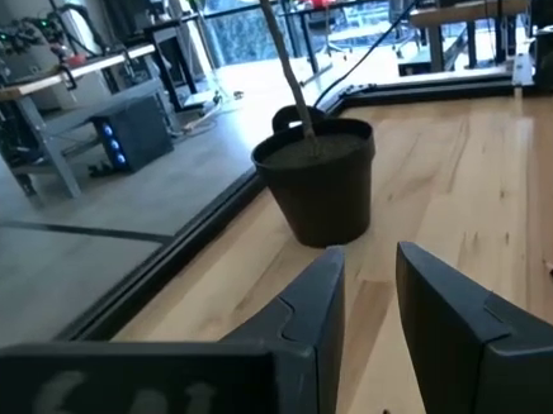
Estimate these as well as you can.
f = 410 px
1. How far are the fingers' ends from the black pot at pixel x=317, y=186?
Approximately 254 mm.
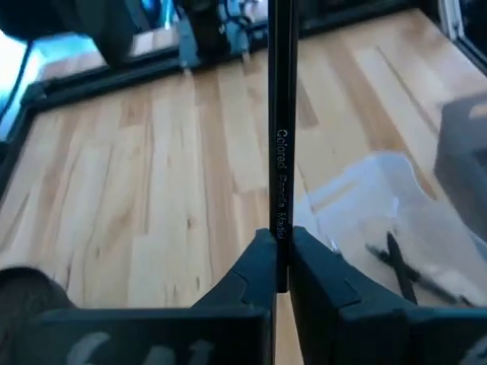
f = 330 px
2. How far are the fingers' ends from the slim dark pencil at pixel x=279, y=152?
Approximately 35 mm.
